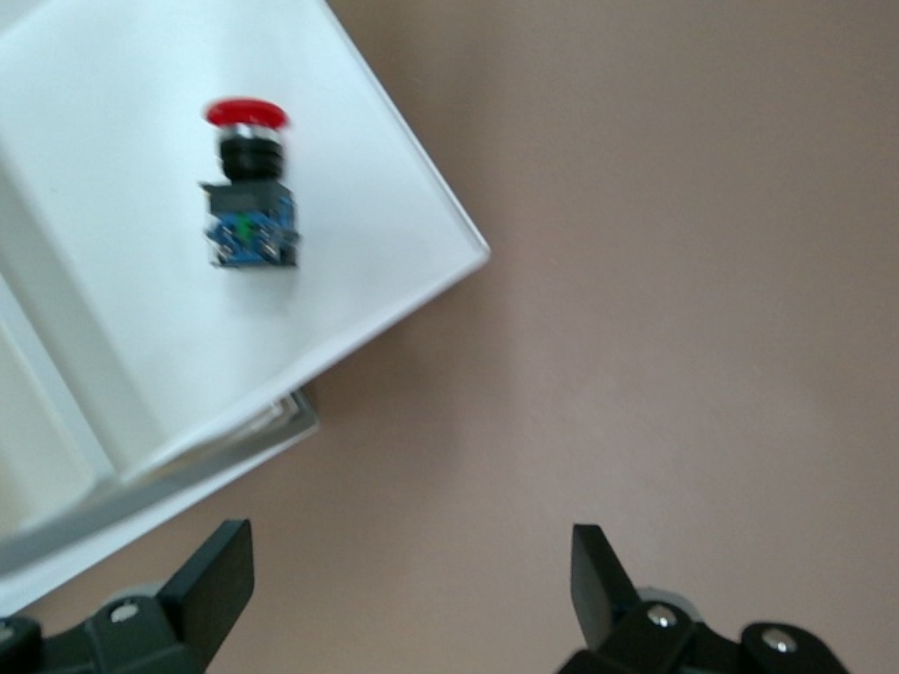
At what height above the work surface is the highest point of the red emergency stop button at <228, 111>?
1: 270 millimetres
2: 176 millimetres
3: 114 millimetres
2
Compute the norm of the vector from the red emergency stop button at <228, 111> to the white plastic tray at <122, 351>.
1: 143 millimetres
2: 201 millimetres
1
